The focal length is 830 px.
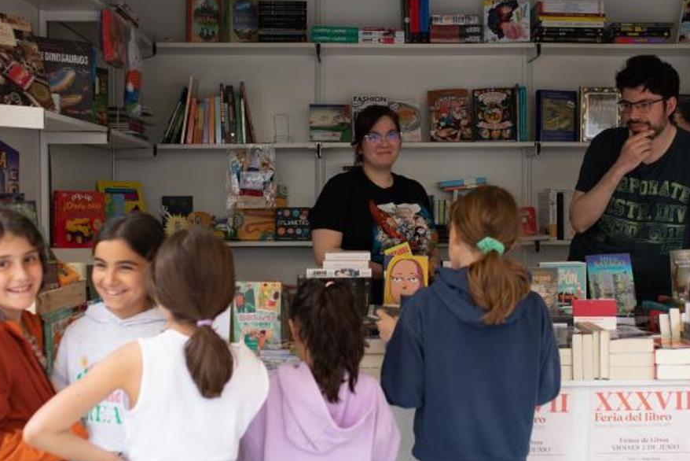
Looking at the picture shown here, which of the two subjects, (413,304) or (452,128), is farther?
(452,128)

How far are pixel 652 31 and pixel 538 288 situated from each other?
2699mm

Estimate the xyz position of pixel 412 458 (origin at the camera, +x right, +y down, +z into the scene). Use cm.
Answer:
(21, 71, 257)

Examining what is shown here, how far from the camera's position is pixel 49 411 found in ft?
5.28

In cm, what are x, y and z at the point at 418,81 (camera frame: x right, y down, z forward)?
(45, -91, 505)

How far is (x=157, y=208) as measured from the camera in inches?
199

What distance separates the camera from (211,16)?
485 centimetres

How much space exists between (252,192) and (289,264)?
0.55 meters

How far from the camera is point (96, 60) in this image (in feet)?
11.9

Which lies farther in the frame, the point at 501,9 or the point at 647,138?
the point at 501,9

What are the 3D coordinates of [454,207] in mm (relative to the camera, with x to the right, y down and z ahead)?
(278, -59, 2088)

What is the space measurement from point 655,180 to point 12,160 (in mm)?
2497

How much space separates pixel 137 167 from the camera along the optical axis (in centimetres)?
502

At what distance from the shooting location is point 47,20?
3.63 meters

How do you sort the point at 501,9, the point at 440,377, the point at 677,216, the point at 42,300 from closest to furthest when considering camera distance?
the point at 440,377, the point at 42,300, the point at 677,216, the point at 501,9

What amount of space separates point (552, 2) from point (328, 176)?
1.65 m

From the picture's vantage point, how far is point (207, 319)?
1.69 meters

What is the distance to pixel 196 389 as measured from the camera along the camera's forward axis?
167cm

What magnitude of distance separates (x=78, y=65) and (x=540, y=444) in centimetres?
223

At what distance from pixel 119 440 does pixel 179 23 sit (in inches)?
141

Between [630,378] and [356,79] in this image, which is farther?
[356,79]

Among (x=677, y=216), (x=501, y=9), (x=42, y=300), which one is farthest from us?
(x=501, y=9)

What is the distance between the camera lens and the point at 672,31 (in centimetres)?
497
